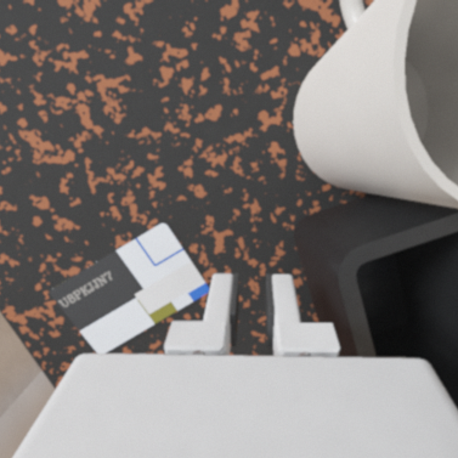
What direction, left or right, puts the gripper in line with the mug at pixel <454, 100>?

Right, that's it.

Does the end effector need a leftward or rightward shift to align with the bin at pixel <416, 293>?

Right.

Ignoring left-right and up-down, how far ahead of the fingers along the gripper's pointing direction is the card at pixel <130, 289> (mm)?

Estimated 38 mm.

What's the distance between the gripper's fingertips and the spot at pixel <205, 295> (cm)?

Looks like 6.4 cm.

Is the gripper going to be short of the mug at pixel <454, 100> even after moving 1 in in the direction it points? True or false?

true

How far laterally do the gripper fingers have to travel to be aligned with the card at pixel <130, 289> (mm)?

Something like 78 mm left.

